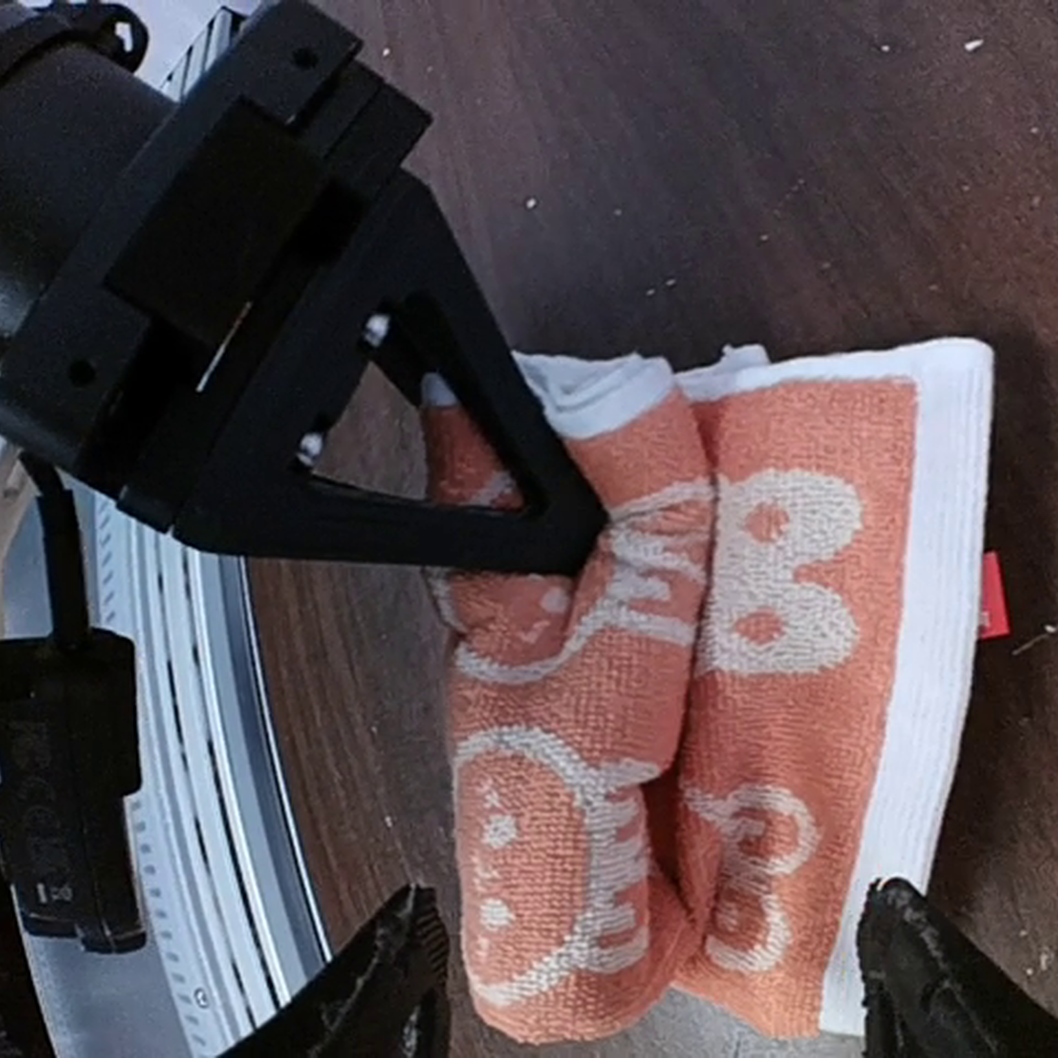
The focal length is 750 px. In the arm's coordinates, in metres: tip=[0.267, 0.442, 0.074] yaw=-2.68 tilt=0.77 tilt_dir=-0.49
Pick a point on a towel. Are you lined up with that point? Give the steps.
Towel: at (706, 728)
Where the gripper would land if lowered vertically: (761, 859)
Gap right in the picture ≈ -0.010 m
Gap up in the picture ≈ 0.024 m
Picture right, in the arm's axes = (cos(yaw), sin(yaw)) = (cos(-2.68), sin(-2.68)) = (-0.895, -0.445)
Picture up, in the arm's axes = (-sin(yaw), cos(yaw)) = (0.445, -0.895)
Move = gap right × picture right + gap up × picture up = -0.010 × (-0.895, -0.445) + 0.024 × (0.445, -0.895) = (0.020, -0.017) m
Goal = tip + move = (0.267, 0.442) + (0.020, -0.017) = (0.287, 0.425) m
Length of the move = √(0.020² + (-0.017)²) = 0.026 m
Lined up (within 0.02 m)? 0.026 ≥ 0.02, so no
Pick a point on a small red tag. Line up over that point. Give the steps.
Small red tag: at (995, 627)
Where the gripper would land if lowered vertically: (761, 859)
Gap right in the picture ≈ 0.042 m
Gap up in the picture ≈ 0.041 m
Picture right, in the arm's axes = (cos(yaw), sin(yaw)) = (cos(-2.68), sin(-2.68)) = (-0.895, -0.445)
Picture up, in the arm's axes = (-sin(yaw), cos(yaw)) = (0.445, -0.895)
Move = gap right × picture right + gap up × picture up = 0.042 × (-0.895, -0.445) + 0.041 × (0.445, -0.895) = (-0.019, -0.055) m
Goal = tip + move = (0.267, 0.442) + (-0.019, -0.055) = (0.248, 0.387) m
Length of the move = √((-0.019)² + (-0.055)²) = 0.058 m
Already lined up (within 0.02 m)? 0.058 ≥ 0.02, so no
